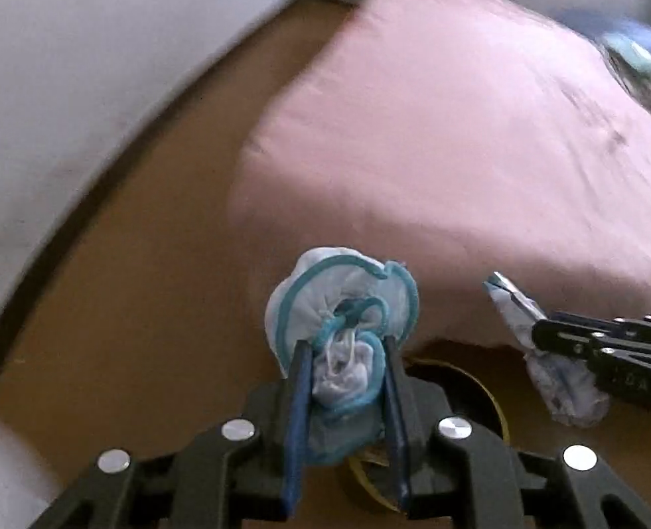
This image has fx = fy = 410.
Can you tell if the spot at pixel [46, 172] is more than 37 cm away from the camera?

Yes

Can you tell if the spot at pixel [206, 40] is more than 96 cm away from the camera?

Yes

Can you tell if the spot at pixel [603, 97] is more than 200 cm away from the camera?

No

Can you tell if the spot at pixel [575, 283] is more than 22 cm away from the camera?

Yes

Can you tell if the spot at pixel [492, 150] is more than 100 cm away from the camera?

No

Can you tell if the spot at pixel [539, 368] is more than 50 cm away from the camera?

No

